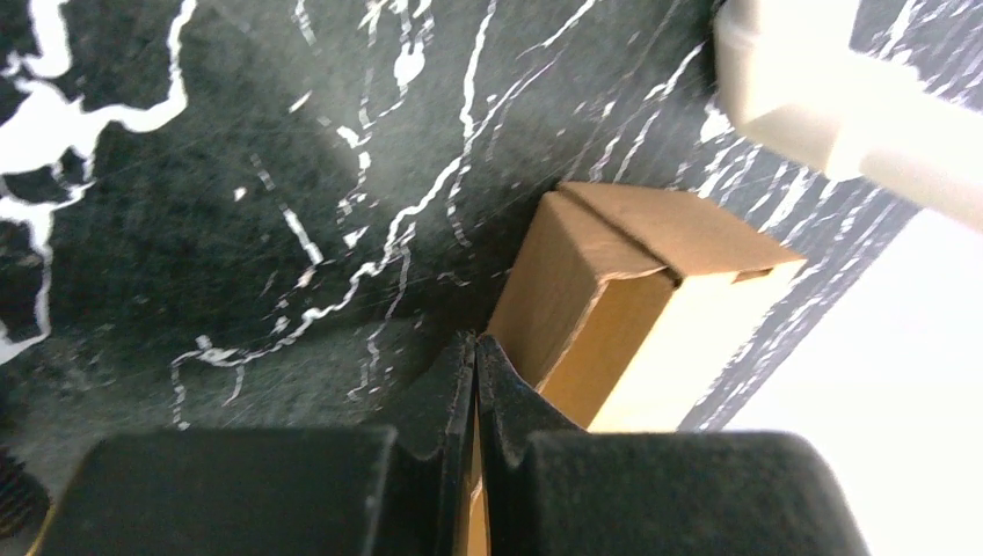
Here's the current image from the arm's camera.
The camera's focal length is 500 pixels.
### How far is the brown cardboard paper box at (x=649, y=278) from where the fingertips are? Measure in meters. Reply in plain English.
approx 0.053 m

